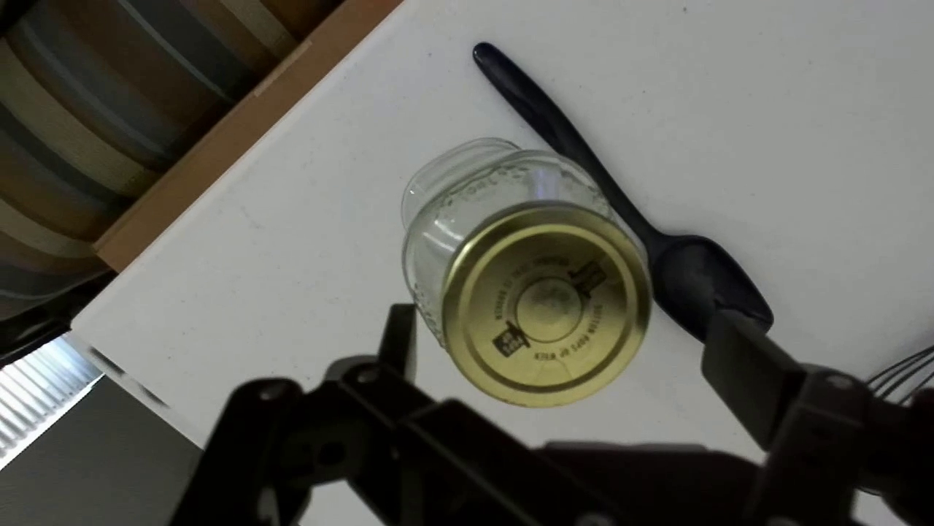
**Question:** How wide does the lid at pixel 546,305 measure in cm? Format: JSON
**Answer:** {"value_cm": 6.5}

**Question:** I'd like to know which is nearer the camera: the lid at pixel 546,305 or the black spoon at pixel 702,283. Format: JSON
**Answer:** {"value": "lid"}

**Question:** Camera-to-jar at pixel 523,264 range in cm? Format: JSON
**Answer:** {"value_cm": 16.2}

